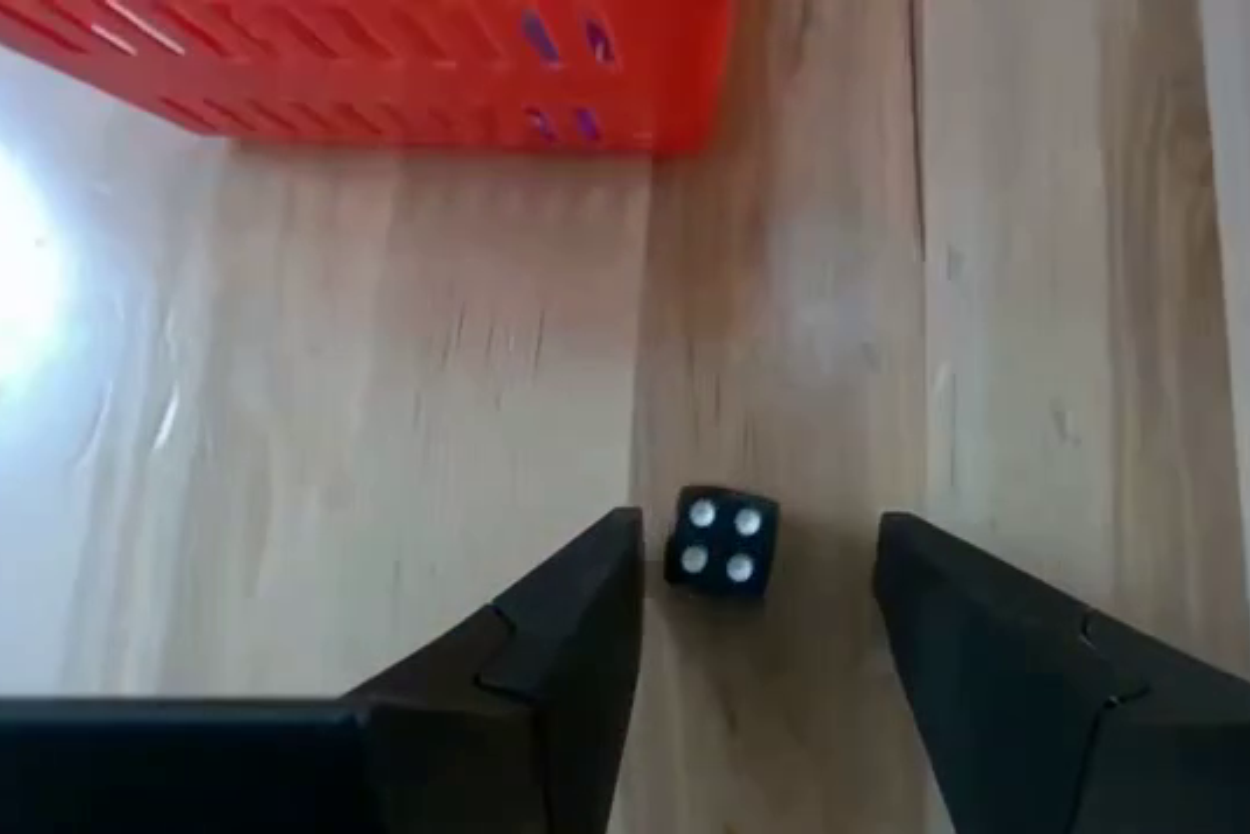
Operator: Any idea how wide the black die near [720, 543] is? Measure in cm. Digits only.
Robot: 1.5
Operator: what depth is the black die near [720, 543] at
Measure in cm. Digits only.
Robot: 10.9
